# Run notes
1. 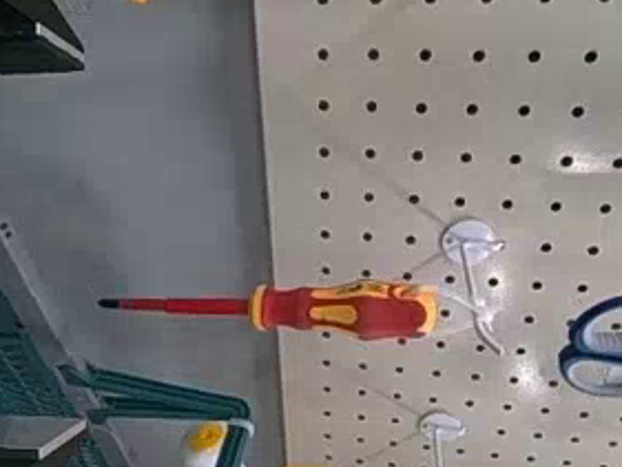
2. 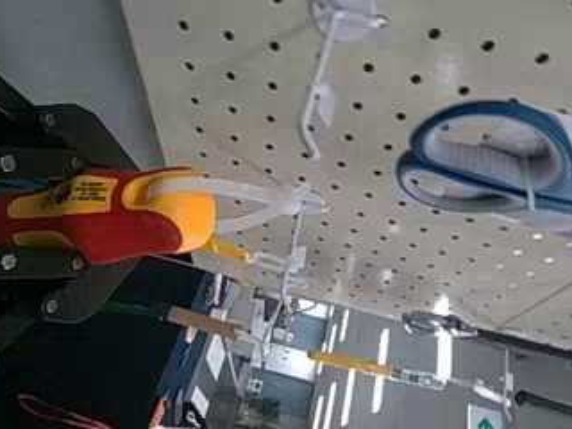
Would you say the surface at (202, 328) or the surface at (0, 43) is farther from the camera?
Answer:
surface at (202, 328)
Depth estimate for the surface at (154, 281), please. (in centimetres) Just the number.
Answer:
164.7
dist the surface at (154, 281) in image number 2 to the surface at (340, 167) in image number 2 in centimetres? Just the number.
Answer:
150.2
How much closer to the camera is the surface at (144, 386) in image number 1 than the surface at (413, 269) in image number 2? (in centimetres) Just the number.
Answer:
8.8
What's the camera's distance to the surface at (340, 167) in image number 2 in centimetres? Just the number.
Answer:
30.4
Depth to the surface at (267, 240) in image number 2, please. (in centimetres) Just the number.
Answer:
43.1
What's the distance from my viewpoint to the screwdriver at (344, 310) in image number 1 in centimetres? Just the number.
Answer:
25.2
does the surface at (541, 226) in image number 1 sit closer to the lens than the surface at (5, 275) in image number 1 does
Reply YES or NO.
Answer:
NO
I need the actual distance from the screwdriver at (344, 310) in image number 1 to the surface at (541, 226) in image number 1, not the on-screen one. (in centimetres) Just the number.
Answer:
14.5
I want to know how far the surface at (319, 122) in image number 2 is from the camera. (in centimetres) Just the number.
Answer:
27.4
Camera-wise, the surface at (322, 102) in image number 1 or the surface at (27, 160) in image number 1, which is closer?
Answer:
surface at (322, 102) in image number 1
